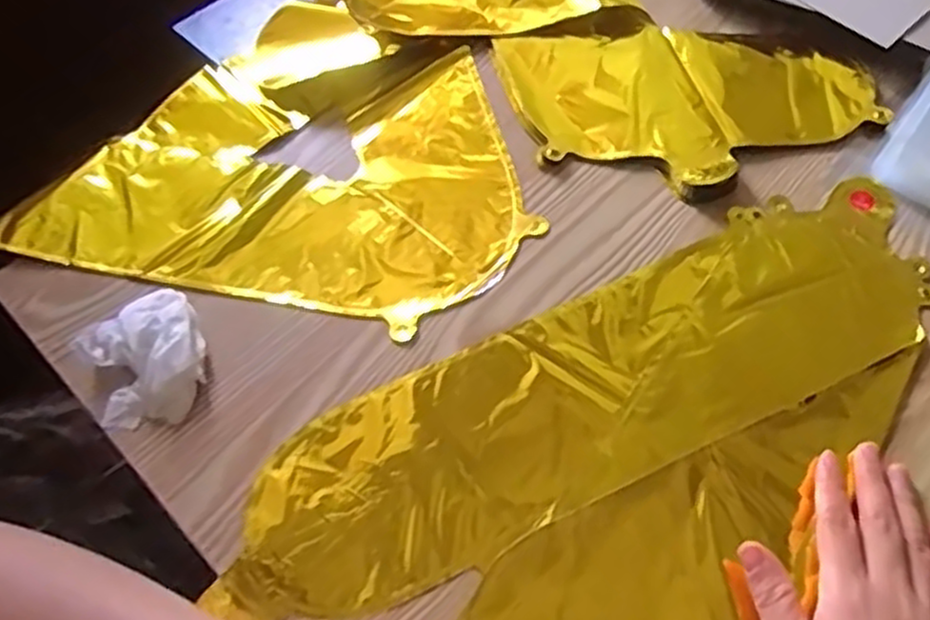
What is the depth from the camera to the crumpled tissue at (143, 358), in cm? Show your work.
Opposite edges: (133, 300), (176, 426)
Physical span across the view ≈ 7.4 cm
Apparent span = sqrt((176 - 133)^2 + (426 - 300)^2) = 133 px
Focal length ≈ 760 px
Distance = focal length * physical span / apparent span = 760 * 7.4 / 133 = 42.3 cm
